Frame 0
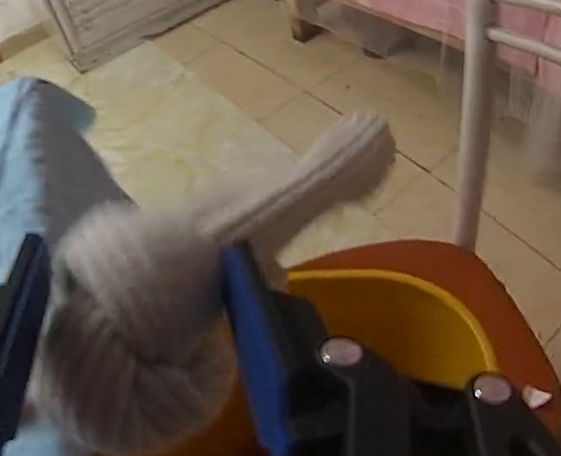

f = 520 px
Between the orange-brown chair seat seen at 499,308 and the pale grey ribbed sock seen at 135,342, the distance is 50 centimeters.
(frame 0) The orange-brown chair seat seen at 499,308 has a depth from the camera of 52 centimeters.
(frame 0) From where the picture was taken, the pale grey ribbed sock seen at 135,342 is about 11 centimeters away.
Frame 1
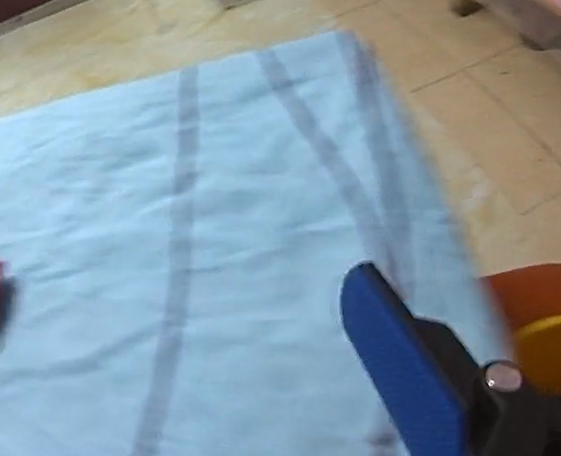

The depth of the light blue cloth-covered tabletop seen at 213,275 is 21 centimeters.
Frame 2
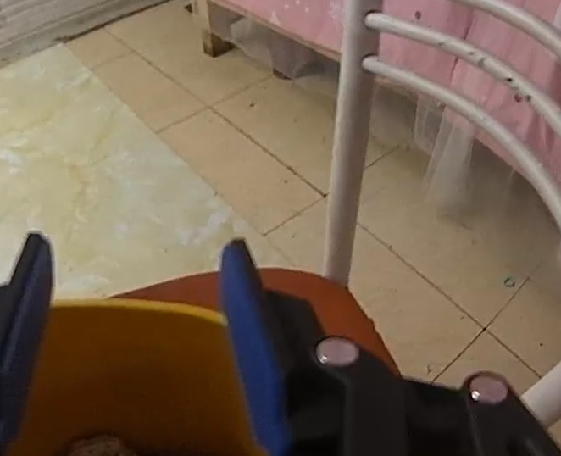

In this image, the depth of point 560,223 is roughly 28 centimeters.
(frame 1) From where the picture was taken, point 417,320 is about 10 centimeters away.
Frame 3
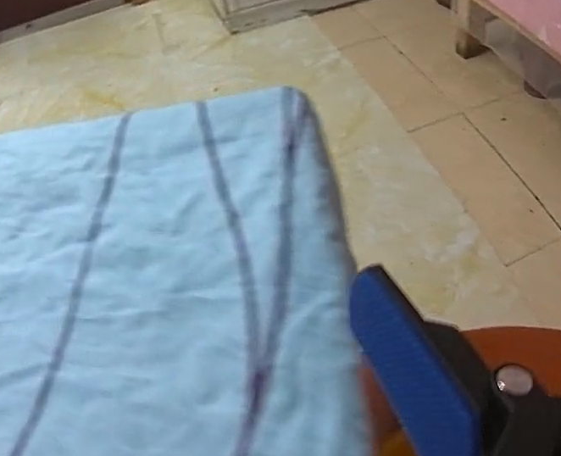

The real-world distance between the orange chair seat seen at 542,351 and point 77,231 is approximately 50 centimeters.
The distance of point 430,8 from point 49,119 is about 150 centimeters.
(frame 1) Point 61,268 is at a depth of 22 centimeters.
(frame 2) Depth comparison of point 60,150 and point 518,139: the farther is point 60,150.
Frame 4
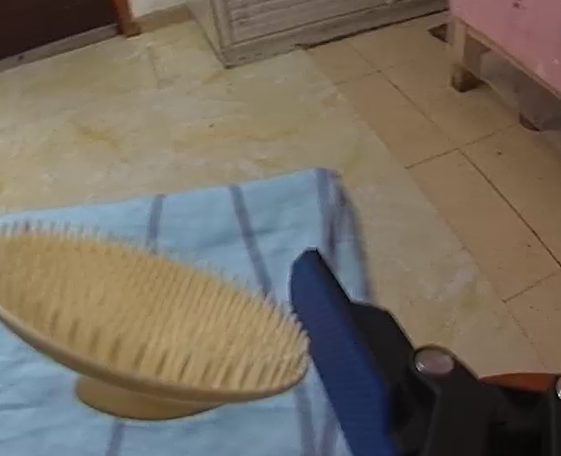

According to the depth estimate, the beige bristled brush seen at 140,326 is 11 centimeters from the camera.
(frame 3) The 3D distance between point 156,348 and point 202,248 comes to 5 centimeters.
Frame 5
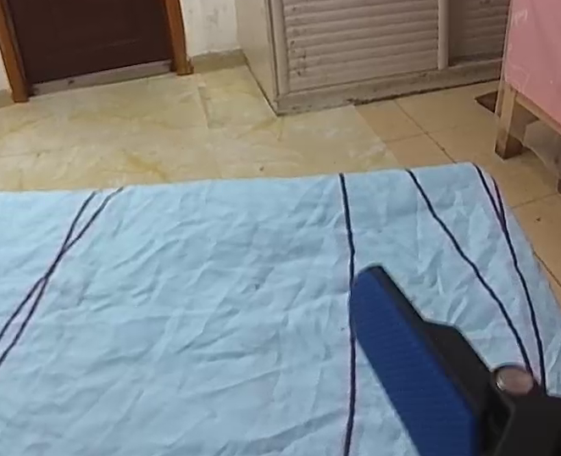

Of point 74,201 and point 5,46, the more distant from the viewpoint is point 5,46.
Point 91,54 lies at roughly 232 centimeters from the camera.
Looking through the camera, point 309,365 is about 23 centimeters away.
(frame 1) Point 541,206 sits 110 centimeters from the camera.
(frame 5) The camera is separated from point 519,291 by 25 centimeters.
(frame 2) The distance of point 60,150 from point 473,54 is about 133 centimeters.
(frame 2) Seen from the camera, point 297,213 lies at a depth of 123 centimeters.
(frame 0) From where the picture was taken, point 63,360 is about 10 centimeters away.
